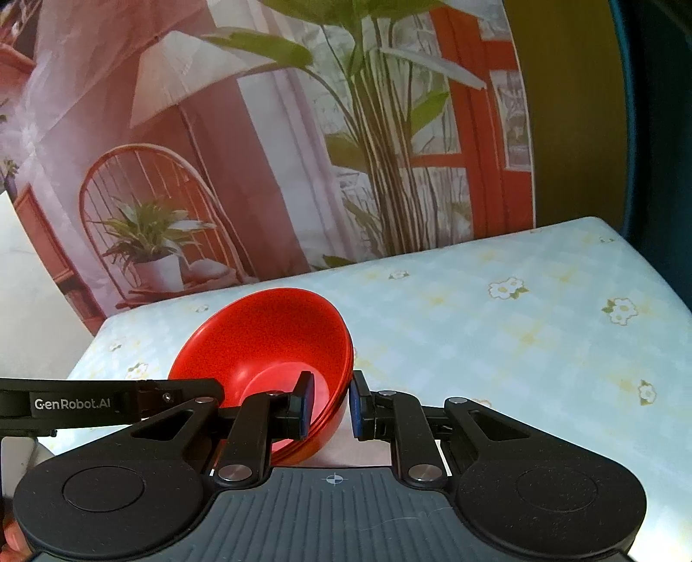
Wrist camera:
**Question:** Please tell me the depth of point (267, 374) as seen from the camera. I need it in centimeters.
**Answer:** 19.9 centimeters

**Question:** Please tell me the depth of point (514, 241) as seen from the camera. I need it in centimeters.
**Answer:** 39.7 centimeters

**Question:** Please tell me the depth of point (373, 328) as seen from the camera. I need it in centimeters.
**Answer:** 34.4 centimeters

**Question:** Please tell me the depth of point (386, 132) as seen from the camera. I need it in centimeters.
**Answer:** 39.4 centimeters

